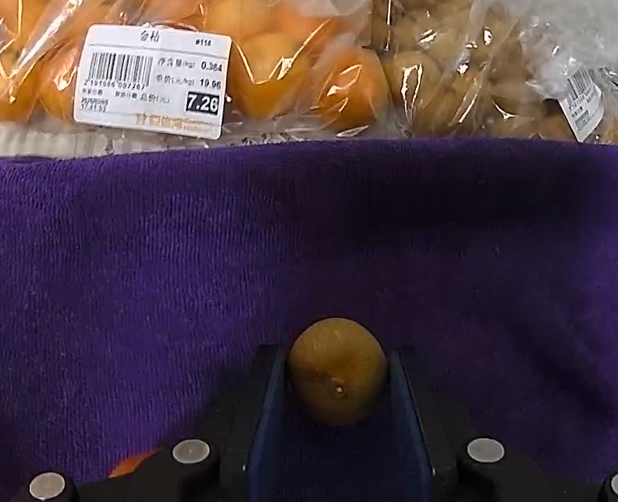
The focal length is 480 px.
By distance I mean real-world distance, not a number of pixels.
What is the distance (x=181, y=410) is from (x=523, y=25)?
19.0 centimetres

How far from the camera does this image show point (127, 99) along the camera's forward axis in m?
0.154

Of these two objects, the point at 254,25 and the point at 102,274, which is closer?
the point at 102,274

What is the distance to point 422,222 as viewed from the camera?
15.0 centimetres

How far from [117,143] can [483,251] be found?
0.137 metres

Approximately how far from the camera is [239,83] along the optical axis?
0.152 metres

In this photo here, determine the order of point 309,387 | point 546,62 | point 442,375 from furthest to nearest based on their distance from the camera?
point 546,62, point 442,375, point 309,387

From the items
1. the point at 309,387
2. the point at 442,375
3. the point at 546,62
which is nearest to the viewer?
the point at 309,387

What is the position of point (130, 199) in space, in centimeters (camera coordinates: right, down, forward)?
(-4.8, -1.4, 12.3)

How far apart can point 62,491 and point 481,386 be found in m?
0.124

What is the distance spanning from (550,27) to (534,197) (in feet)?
0.263

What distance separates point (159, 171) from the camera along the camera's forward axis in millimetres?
123

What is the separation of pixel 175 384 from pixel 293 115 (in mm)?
100

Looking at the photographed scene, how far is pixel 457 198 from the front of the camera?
0.486ft

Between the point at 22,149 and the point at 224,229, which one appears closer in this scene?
the point at 224,229

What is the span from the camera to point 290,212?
137 millimetres

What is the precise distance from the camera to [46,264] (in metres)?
0.120

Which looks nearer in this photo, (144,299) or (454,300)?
(144,299)

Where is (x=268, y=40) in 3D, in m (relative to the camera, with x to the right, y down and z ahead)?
(-0.015, -0.072, 0.153)

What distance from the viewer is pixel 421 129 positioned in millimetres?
180

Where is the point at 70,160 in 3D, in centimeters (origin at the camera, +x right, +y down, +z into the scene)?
(-6.7, -2.5, 12.1)

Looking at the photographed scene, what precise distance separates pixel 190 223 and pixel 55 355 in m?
0.054

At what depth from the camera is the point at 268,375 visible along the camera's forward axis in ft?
0.342
